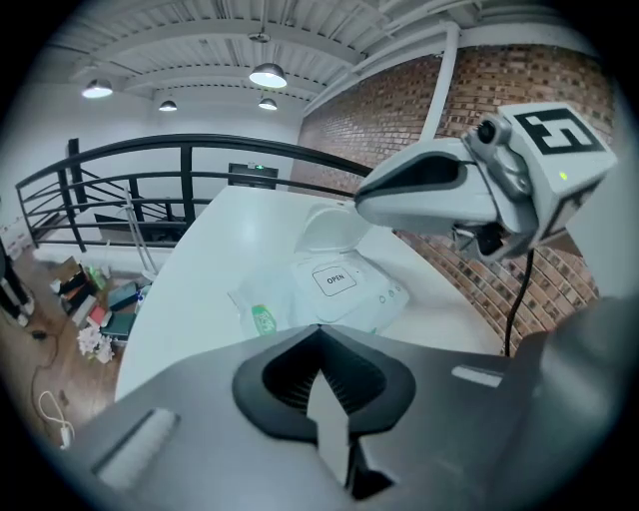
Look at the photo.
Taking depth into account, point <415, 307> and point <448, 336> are 8 cm apart.
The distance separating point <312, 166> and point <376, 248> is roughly 342 cm.
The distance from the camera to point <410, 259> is 38 cm.
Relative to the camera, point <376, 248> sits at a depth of 39 cm.
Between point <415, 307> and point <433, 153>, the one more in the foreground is point <433, 153>.
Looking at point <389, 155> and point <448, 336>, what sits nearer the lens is point <448, 336>.
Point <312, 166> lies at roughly 317 cm from the camera.
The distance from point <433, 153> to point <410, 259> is 33 cm.
